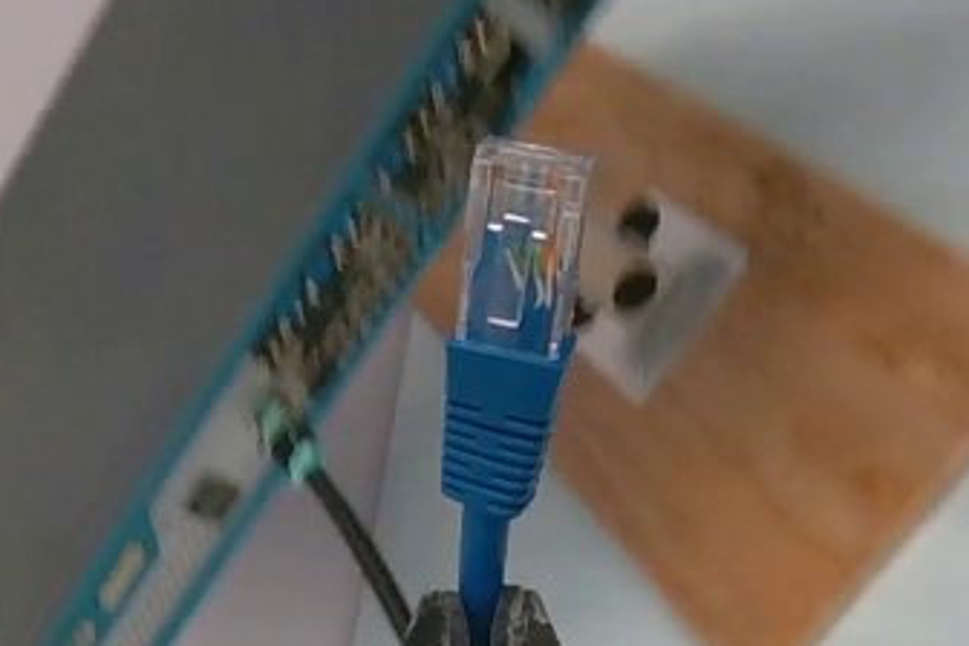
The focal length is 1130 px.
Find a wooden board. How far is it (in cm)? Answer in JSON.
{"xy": [869, 356], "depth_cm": 53.8}
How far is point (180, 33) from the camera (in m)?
0.448
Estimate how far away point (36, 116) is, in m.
0.652
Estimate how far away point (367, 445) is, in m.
0.796
